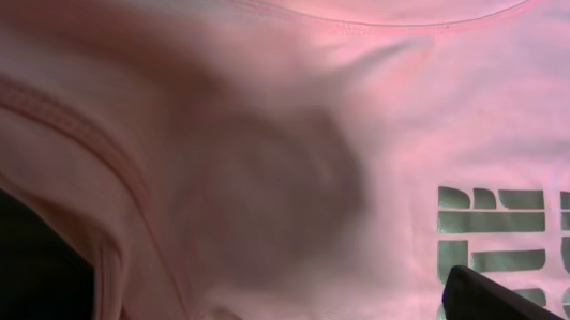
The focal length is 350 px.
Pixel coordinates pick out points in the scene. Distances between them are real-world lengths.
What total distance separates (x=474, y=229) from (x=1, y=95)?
0.175 m

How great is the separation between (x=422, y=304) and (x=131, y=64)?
0.136 meters

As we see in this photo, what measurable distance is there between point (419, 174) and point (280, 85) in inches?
2.67

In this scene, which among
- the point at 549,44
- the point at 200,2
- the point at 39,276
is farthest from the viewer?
the point at 549,44

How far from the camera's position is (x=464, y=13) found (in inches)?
6.30

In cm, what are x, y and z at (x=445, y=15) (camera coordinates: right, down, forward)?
(7.0, -6.4, 15.5)

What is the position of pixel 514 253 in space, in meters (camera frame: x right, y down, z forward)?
(0.103, 0.042, 0.158)

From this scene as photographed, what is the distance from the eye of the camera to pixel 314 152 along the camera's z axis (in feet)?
0.410

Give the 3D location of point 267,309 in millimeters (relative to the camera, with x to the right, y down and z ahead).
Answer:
(-6, 49, 114)

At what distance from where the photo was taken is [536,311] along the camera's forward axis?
0.069m

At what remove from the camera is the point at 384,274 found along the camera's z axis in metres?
0.131

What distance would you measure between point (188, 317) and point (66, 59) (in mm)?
86

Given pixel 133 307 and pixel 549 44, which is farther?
pixel 549 44

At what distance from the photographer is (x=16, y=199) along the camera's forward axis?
3.52 inches

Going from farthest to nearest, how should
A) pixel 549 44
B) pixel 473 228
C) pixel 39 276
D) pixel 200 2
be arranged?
pixel 549 44, pixel 473 228, pixel 200 2, pixel 39 276

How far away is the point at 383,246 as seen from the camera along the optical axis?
0.433ft

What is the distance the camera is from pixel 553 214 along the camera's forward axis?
169 mm

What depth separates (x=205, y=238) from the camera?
108mm

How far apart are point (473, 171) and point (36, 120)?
0.162 meters

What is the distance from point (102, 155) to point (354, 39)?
0.325ft

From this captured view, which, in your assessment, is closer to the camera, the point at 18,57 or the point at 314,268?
the point at 18,57

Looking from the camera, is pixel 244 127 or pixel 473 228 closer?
pixel 244 127

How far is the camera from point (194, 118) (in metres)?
0.112
